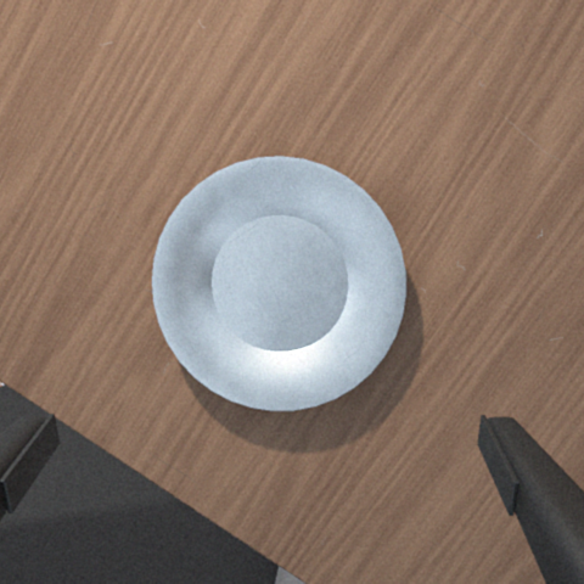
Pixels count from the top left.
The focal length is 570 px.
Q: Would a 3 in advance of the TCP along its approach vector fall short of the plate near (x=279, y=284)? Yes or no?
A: Yes.
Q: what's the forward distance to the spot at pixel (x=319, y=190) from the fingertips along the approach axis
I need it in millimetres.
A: 211 mm.
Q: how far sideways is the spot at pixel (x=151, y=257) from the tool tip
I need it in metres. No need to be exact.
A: Left: 0.09 m.
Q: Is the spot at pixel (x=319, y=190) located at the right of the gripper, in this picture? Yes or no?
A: Yes.
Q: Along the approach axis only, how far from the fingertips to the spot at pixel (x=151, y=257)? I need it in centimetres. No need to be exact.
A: 22 cm.
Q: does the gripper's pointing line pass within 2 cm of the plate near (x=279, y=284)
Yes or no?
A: No.
